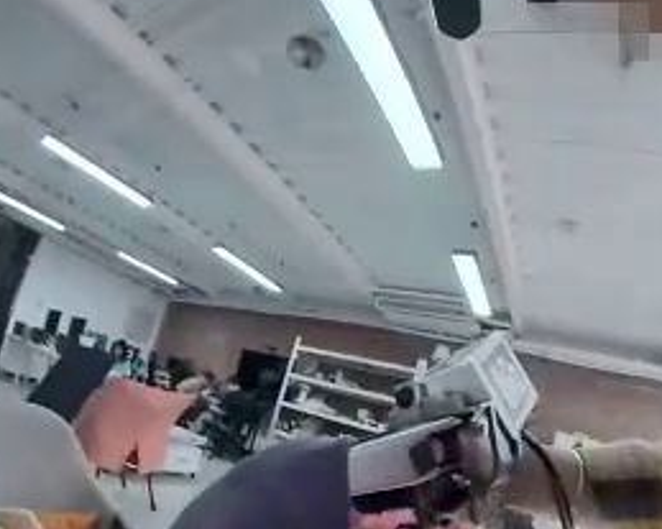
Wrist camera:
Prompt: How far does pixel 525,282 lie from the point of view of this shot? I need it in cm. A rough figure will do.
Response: 379 cm

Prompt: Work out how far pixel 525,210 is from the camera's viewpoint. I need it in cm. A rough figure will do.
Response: 289 cm

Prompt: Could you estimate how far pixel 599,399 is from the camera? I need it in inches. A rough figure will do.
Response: 148 in

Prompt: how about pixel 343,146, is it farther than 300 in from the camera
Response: no

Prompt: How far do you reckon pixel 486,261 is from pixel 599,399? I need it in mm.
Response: 2259 mm

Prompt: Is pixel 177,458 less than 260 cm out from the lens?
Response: no

